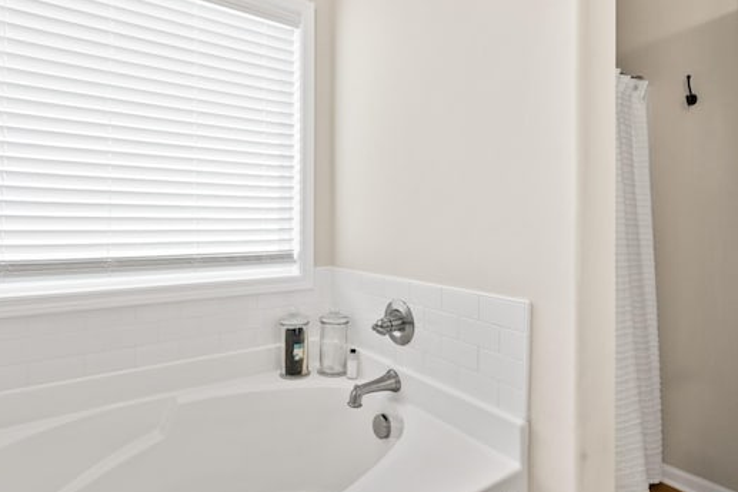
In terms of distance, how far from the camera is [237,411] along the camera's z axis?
5.05 feet

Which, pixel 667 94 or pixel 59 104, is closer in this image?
pixel 59 104

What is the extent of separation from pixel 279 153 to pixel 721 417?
2.33 m

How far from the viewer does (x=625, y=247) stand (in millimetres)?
2105

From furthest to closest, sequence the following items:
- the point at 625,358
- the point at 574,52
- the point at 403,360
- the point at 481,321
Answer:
the point at 625,358 → the point at 403,360 → the point at 481,321 → the point at 574,52

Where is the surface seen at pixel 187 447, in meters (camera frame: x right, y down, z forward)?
(-0.58, 0.64, 1.45)

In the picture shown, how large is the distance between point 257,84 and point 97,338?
106 cm

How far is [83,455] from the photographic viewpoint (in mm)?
1299

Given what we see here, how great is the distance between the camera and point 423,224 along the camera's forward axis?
1501 millimetres

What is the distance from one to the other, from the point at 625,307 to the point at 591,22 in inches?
55.3

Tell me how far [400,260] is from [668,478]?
6.25 feet

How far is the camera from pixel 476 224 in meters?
1.33

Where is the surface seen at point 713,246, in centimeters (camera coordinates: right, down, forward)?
(161, 0, 218)

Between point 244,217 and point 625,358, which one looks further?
point 625,358

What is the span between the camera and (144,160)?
1487 mm

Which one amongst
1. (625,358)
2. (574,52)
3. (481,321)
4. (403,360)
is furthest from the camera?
(625,358)

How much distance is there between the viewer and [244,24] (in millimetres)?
1673

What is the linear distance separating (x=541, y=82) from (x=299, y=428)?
1.34 m

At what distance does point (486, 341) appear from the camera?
130 cm

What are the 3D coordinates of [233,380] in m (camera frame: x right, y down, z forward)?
(-0.50, 0.49, 1.67)

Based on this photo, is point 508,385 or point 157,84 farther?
point 157,84

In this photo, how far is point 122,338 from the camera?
1.45 meters

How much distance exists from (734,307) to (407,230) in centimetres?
165
